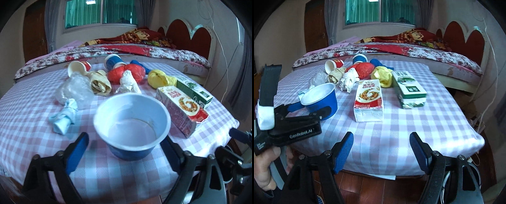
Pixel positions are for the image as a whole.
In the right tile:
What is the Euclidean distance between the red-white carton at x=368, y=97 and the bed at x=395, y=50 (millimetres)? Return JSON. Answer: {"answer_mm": 538}
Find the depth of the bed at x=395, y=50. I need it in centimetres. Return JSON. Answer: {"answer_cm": 55.3}
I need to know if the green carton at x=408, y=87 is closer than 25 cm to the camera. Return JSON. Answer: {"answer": true}
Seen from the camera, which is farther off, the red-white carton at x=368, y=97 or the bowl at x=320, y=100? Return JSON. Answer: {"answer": "red-white carton"}
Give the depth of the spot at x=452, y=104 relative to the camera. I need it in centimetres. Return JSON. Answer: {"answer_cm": 20.5}
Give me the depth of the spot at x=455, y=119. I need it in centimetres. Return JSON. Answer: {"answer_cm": 16.7}
